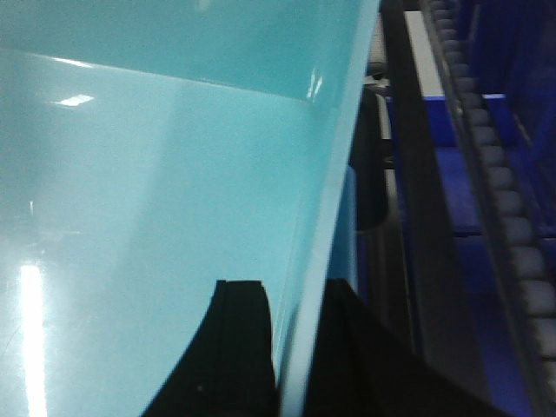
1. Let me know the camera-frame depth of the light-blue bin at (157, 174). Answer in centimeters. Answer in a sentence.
Seen from the camera, the light-blue bin at (157, 174) lies at a depth of 20.1 centimeters.
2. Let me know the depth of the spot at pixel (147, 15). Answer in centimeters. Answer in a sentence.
Seen from the camera, the spot at pixel (147, 15) lies at a depth of 20.2 centimeters.
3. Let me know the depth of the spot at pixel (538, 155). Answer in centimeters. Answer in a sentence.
Seen from the camera, the spot at pixel (538, 155) lies at a depth of 39.9 centimeters.
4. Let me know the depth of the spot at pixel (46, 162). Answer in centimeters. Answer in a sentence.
Seen from the camera, the spot at pixel (46, 162) lies at a depth of 20.1 centimeters.
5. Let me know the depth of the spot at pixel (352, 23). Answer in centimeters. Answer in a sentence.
Seen from the camera, the spot at pixel (352, 23) lies at a depth of 15.5 centimeters.
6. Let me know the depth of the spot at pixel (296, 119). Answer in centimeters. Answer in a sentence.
Seen from the camera, the spot at pixel (296, 119) lies at a depth of 21.7 centimeters.
